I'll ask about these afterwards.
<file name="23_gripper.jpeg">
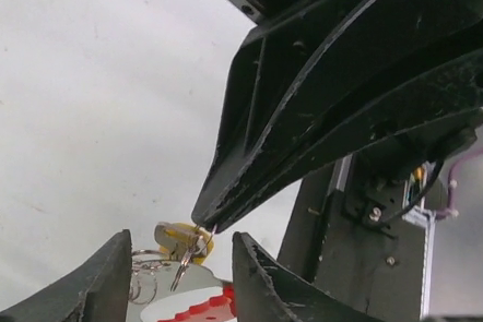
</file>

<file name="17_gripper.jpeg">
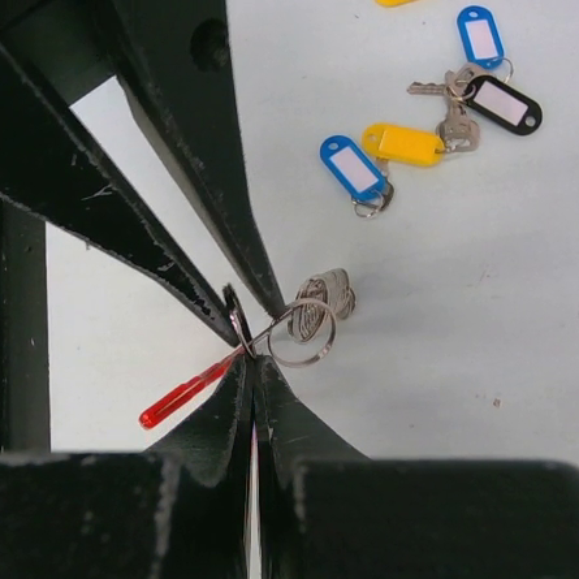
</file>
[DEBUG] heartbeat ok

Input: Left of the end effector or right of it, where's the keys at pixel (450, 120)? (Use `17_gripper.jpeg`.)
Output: My answer: right.
